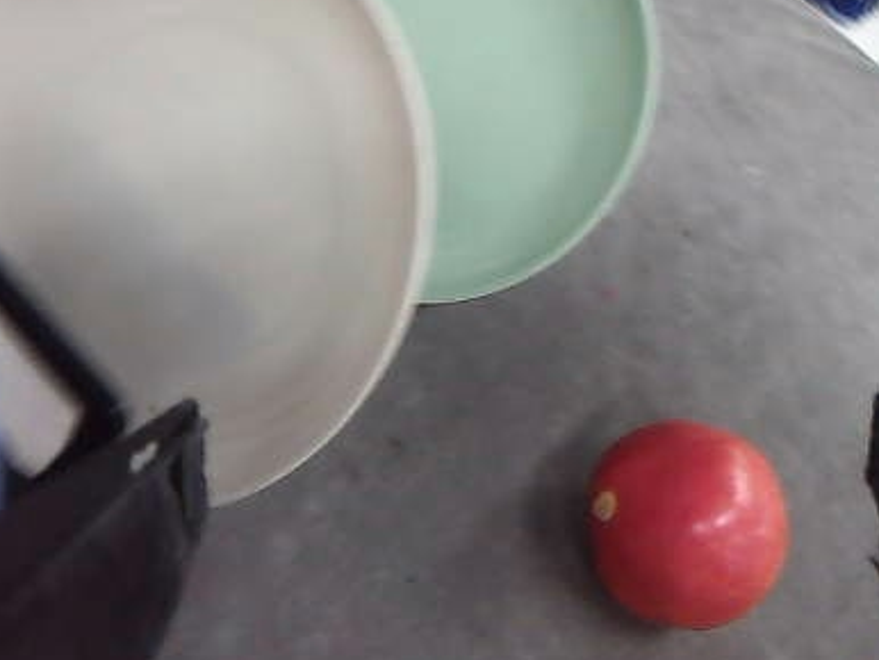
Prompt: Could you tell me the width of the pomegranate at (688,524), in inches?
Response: 3.2 in

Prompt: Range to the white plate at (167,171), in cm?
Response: 36.7 cm

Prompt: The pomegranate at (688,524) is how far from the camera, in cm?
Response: 39.6 cm

